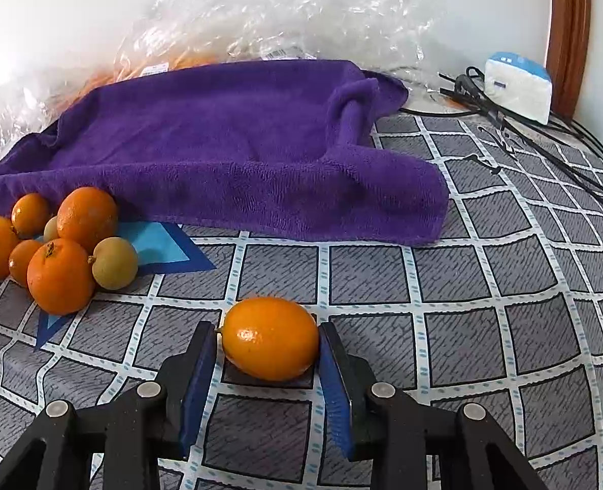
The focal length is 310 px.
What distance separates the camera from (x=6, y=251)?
5.71 inches

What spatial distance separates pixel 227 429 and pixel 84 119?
37.6 centimetres

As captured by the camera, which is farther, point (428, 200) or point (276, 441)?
point (428, 200)

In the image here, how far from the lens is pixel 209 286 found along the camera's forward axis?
0.479ft

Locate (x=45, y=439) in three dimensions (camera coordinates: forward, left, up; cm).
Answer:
(4.1, 5.5, -4.4)

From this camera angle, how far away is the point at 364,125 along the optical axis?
192 millimetres

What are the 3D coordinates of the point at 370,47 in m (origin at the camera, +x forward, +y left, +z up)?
(0.336, -0.095, 0.250)

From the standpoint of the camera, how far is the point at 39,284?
0.115 meters

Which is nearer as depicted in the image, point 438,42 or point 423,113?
point 423,113

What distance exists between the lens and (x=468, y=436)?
5.6cm

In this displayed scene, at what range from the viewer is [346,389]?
0.076 metres

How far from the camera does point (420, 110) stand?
0.270m

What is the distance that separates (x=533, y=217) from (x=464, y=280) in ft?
0.227

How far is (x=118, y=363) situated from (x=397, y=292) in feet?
0.432

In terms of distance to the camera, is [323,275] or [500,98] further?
[500,98]

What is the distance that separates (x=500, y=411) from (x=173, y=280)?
16.5 centimetres

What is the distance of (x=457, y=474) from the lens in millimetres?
49

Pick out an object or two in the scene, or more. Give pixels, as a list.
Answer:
- white charger [519,86]
